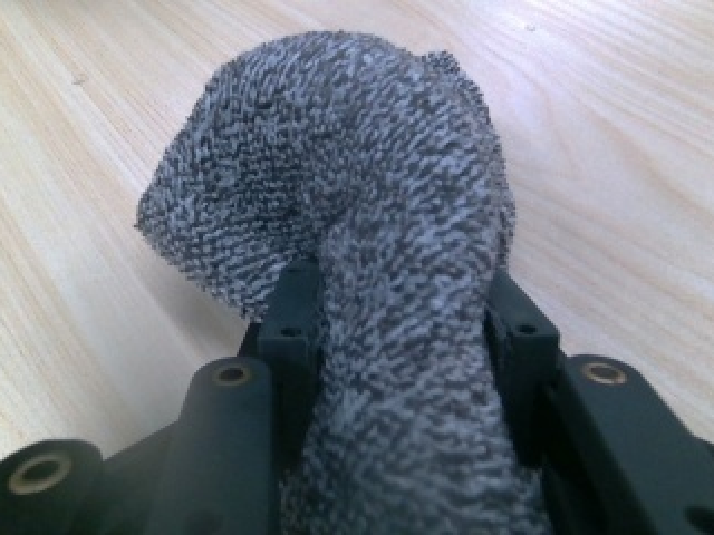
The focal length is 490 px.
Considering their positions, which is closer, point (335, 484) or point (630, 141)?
point (335, 484)

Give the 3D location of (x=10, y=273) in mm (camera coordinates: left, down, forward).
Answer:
(99, 2, 135)

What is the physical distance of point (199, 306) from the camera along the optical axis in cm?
12.6

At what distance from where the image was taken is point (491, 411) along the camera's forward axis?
0.213 feet

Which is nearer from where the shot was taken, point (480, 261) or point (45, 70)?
point (480, 261)

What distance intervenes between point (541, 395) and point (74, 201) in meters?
0.14

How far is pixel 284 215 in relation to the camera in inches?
3.70

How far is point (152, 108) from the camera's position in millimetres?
165

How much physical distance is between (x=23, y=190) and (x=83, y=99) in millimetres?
42

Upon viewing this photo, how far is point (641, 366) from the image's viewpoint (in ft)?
0.36

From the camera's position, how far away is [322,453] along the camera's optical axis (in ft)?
0.23

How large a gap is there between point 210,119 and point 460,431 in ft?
0.23

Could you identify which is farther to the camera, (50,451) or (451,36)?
(451,36)

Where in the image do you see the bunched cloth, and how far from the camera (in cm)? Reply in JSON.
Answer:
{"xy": [342, 157], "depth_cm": 8.3}

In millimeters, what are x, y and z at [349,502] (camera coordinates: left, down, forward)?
(1, 31, 63)

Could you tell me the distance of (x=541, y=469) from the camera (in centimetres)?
7.1

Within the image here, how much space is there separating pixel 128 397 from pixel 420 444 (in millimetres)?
83

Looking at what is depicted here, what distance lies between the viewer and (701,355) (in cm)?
11.1
